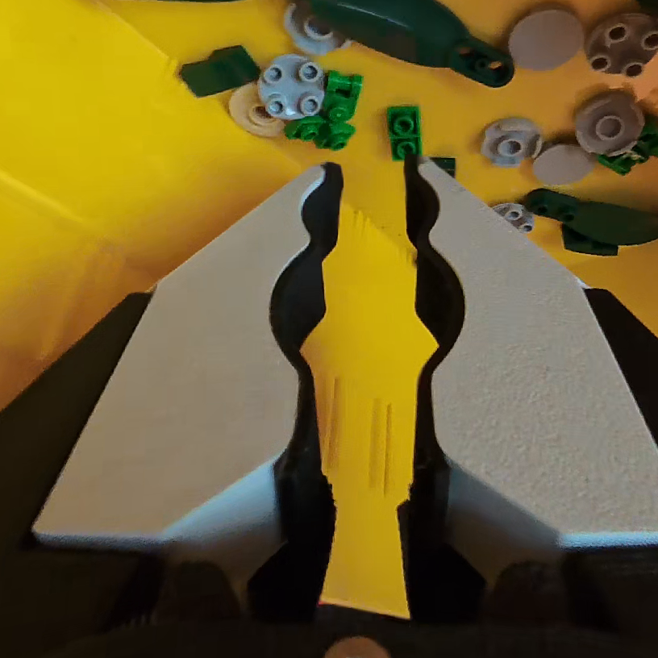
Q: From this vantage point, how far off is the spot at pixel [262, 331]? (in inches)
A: 3.5
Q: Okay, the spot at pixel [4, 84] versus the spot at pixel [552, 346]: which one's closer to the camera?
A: spot at pixel [552, 346]
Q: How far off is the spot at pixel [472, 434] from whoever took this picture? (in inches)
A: 3.0
